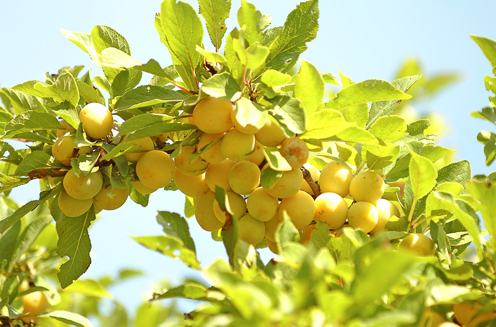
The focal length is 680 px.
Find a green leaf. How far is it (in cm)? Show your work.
Position in the image: (73, 242)
Opposite edges: (58, 197), (72, 282)
Span in pixels = √((72 − 58)² + (282 − 197)²) = 86 px
Real span ≈ 5.8 cm
Depth = focal length × real span ÷ span in pixels = 680 × 5.8 ÷ 86 = 45.9 cm
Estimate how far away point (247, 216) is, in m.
0.414
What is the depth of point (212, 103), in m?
0.387
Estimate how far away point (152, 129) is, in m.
0.390
